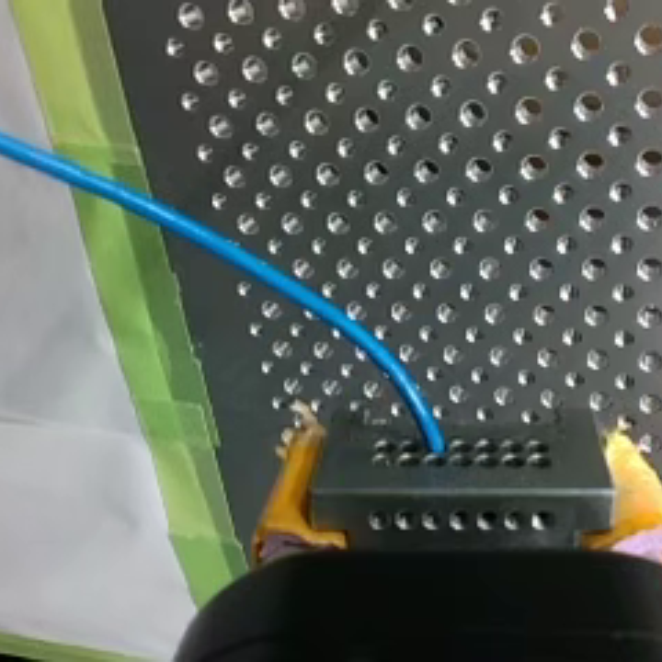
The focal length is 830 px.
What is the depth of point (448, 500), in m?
0.113
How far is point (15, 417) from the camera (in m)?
0.457
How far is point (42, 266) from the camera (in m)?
0.387
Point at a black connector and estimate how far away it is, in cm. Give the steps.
Location: (462, 467)
Edge pixels: (313, 478), (608, 478)
Size in pixels = 608 - 313 = 295 px
Actual size ~ 4.1 cm
Depth = focal length * actual size / size in pixels = 830 * 4.1 / 295 = 11.5 cm
